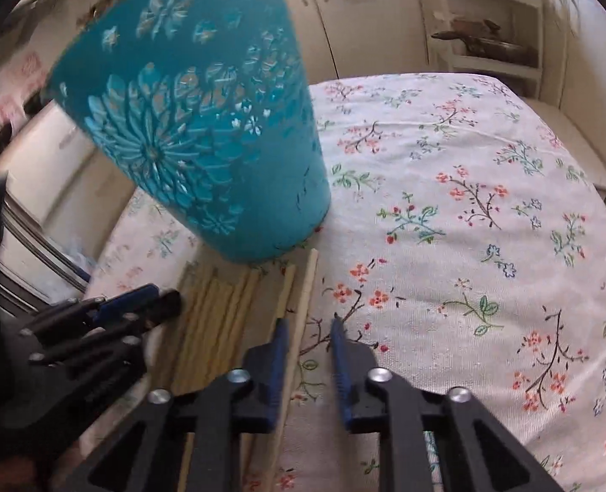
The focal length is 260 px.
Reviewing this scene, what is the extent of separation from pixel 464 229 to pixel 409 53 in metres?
0.988

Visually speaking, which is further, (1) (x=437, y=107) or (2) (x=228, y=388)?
(1) (x=437, y=107)

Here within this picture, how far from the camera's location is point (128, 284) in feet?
0.733

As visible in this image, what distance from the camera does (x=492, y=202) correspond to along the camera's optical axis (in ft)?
0.529

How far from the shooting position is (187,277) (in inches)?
7.90

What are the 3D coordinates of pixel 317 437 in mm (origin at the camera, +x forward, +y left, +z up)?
(110, -7, -100)

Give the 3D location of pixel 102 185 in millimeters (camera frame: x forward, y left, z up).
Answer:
(1014, 1022, 327)

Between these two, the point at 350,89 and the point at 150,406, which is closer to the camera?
the point at 150,406

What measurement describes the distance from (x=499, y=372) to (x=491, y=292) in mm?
50

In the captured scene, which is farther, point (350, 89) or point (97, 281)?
point (350, 89)

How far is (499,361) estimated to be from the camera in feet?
0.339

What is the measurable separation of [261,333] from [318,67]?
106.2 cm

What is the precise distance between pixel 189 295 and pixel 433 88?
0.381 m

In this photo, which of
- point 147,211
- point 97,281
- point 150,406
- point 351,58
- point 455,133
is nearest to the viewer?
point 150,406

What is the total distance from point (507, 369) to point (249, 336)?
16.0 centimetres

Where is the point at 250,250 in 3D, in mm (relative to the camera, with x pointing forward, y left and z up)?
(178, 37, -3)

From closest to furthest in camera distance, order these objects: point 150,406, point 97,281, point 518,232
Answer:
point 150,406 → point 518,232 → point 97,281

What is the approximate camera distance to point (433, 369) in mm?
114

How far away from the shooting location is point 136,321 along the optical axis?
0.117 meters

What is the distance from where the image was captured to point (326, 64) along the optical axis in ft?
2.797

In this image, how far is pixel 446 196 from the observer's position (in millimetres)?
177

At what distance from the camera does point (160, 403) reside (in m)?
0.064

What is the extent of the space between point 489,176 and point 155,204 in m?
0.366
